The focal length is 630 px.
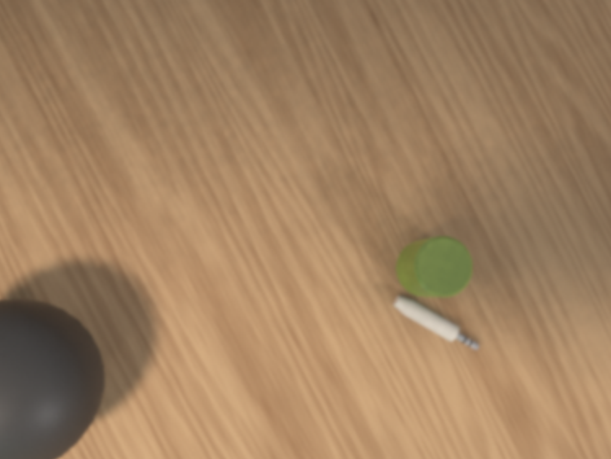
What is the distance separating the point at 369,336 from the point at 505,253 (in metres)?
0.083

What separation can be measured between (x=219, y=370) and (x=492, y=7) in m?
0.231

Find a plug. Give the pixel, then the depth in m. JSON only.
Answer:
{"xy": [432, 321], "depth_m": 0.300}

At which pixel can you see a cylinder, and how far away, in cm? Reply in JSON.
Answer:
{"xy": [434, 267], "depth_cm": 28.0}

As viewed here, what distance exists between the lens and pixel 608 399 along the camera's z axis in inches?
12.59

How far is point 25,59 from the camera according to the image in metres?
0.290

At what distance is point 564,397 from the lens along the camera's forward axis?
316 mm

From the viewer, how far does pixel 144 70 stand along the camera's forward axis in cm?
29.8

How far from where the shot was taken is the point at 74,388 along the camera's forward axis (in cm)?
23.0

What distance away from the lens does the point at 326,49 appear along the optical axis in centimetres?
31.3

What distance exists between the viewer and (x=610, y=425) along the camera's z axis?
1.045 ft

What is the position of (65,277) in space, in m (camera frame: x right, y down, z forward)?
(-0.107, 0.022, 0.284)

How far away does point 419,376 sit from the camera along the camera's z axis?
1.001ft

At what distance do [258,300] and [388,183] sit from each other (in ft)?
0.283

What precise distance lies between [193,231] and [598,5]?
0.814ft

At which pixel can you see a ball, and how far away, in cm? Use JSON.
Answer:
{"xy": [7, 388], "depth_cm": 21.5}

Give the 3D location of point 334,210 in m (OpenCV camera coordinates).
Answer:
(0.014, -0.009, 0.306)
